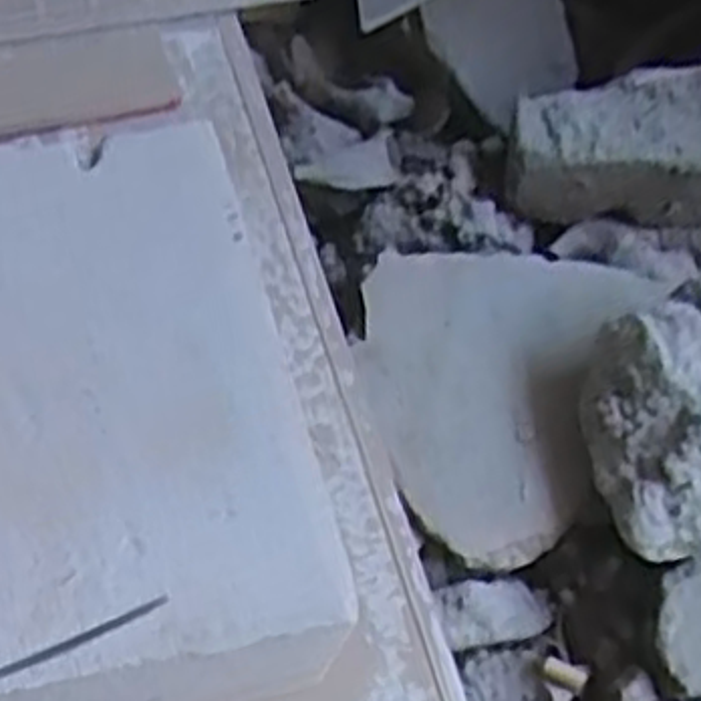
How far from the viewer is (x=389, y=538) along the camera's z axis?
0.448m

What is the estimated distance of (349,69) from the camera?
710 mm

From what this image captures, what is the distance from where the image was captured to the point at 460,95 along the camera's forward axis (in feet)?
2.195

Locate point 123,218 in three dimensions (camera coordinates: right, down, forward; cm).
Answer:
(-7.8, -4.5, 41.2)

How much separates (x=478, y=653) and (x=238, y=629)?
9.87 inches

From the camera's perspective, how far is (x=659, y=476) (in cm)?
51.1

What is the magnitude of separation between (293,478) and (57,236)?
116mm

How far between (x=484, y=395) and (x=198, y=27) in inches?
8.38

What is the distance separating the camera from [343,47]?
2.337 ft

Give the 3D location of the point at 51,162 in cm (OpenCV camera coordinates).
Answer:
(-10.6, -6.6, 42.1)

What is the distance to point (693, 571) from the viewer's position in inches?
21.16

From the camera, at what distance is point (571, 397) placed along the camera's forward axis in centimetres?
55.7

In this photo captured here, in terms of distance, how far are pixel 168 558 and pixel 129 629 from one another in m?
0.026

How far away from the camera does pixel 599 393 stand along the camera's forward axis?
1.746ft

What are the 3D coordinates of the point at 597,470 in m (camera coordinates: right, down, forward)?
(0.104, 0.053, 0.528)

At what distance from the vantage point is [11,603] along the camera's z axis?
33.2 centimetres

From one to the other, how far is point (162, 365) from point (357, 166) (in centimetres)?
29.1

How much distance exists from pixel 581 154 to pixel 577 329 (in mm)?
86
